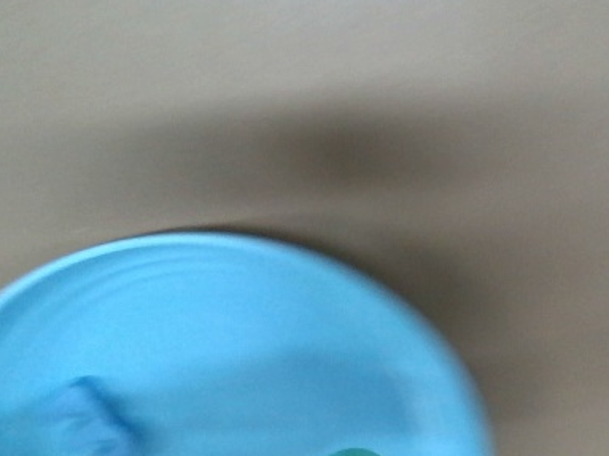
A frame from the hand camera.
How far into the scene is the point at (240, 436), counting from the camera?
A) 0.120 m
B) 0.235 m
B
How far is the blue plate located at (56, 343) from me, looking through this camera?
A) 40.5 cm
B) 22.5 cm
B
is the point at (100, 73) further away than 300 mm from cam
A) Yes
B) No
B
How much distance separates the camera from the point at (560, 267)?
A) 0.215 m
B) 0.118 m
A
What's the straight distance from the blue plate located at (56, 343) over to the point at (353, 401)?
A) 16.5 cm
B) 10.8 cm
B
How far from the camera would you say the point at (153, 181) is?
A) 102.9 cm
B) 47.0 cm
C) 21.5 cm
C
